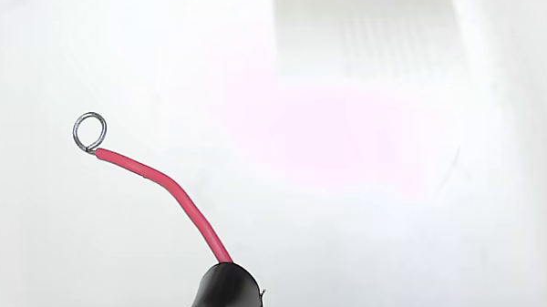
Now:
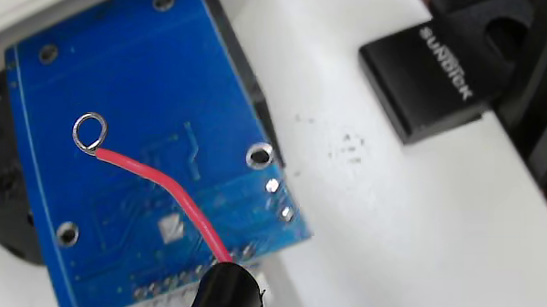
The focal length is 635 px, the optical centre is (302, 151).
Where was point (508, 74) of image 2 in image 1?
out of view
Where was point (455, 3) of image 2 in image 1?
out of view
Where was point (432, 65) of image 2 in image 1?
out of view
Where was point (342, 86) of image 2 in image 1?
out of view
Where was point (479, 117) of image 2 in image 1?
out of view
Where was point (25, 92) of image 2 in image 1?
out of view
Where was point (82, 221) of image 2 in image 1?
out of view
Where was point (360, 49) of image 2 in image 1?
out of view
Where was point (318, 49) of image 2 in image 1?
out of view
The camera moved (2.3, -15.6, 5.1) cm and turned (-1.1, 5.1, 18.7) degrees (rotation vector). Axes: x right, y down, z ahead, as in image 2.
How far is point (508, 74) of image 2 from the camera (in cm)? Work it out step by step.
Match in image 1: out of view, so can't triangulate
Depth ≈ 26.9 cm
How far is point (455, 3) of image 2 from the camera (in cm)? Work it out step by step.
Match in image 1: out of view, so can't triangulate
Depth ≈ 29.2 cm
